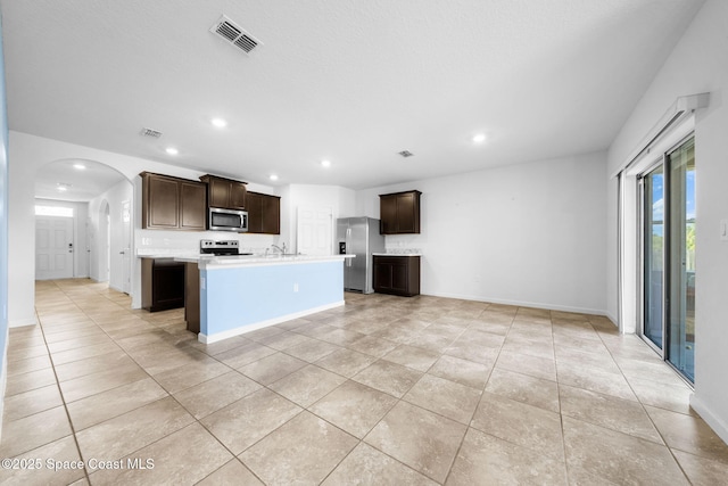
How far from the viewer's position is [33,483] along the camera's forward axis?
120 centimetres

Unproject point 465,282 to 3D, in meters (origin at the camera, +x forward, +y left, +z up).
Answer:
(5.48, -2.11, -0.83)

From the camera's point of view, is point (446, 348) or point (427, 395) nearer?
point (427, 395)

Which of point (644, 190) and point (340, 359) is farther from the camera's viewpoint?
point (644, 190)

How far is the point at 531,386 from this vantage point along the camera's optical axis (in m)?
2.07

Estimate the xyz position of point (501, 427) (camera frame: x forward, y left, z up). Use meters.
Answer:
(1.60, -0.83, -1.12)

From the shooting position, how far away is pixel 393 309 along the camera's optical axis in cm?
461

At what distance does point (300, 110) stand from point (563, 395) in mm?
3560

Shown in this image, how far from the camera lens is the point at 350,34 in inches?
74.4

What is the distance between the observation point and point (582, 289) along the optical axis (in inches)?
171

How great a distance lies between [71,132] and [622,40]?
6024mm

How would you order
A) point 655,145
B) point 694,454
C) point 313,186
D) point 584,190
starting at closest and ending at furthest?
point 694,454
point 655,145
point 584,190
point 313,186

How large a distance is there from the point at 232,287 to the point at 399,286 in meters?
3.61

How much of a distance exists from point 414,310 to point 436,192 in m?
2.73

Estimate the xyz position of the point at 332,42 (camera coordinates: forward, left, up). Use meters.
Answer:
(1.96, 0.23, 1.49)

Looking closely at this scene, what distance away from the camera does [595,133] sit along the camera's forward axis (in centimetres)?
357

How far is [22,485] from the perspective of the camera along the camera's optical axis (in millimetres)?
1182

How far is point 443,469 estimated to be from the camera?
50.7 inches

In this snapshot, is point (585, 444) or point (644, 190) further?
point (644, 190)

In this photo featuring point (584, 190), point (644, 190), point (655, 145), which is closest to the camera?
point (655, 145)

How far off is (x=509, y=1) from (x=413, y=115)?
1.48 meters

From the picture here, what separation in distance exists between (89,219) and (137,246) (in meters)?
6.82

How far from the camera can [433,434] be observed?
1535 mm
